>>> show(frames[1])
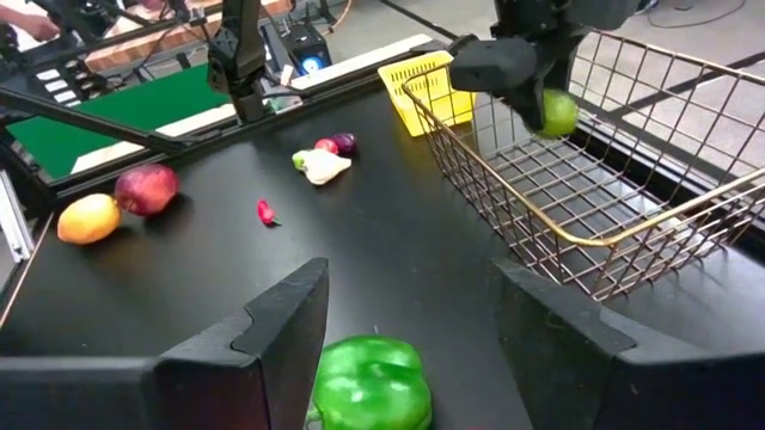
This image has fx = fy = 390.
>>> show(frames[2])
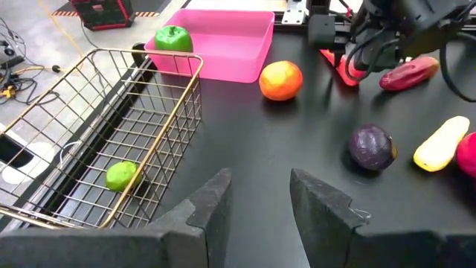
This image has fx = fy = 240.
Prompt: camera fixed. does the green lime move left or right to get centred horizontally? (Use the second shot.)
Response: Right.

